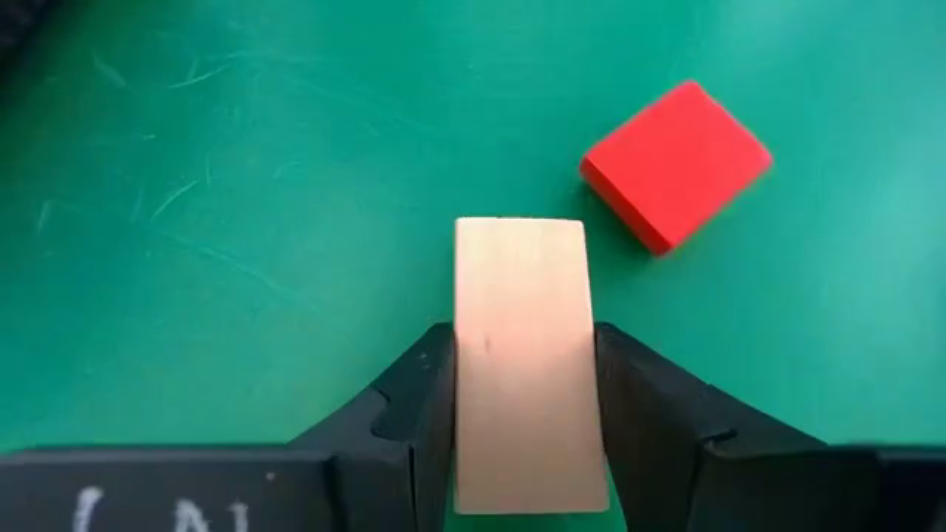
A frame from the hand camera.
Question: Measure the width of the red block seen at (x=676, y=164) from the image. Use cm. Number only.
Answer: 3.3

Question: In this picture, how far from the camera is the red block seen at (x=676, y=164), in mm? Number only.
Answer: 102

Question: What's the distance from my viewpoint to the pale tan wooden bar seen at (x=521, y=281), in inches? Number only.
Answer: 3.8

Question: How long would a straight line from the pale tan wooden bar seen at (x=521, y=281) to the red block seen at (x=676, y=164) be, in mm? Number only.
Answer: 43

